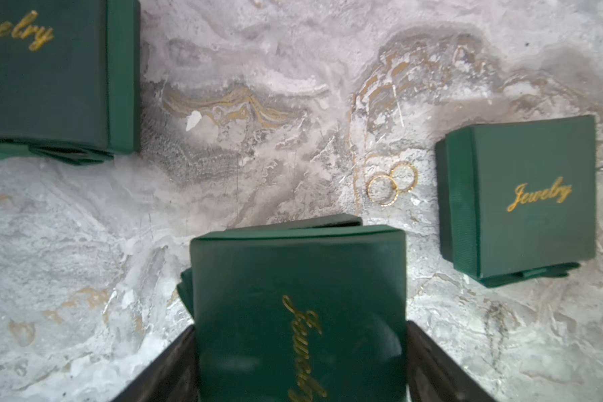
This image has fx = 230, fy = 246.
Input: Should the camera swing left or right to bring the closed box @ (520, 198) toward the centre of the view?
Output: Right
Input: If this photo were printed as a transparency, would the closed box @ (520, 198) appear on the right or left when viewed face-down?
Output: Left
